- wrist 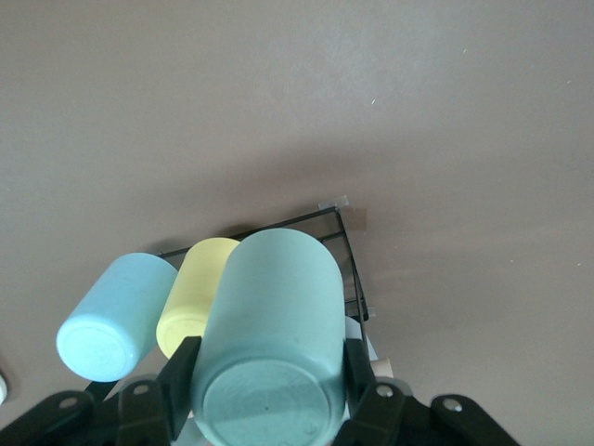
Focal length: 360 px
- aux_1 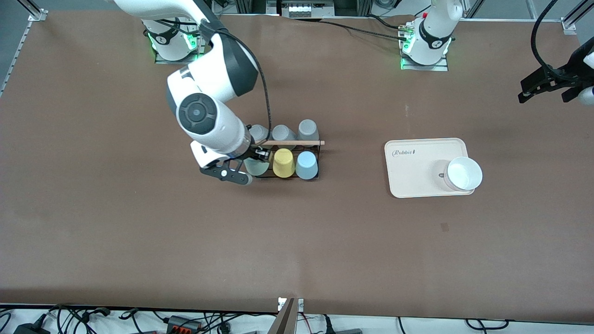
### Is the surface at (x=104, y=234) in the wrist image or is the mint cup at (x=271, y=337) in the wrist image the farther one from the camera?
The more distant is the surface at (x=104, y=234) in the wrist image.

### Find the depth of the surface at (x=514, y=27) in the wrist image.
Depth: 30.9 centimeters.

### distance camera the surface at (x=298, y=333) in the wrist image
The surface at (x=298, y=333) in the wrist image sits about 12.8 centimeters away.

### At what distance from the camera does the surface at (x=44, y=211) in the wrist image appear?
The camera is 38.6 centimeters from the surface at (x=44, y=211) in the wrist image.

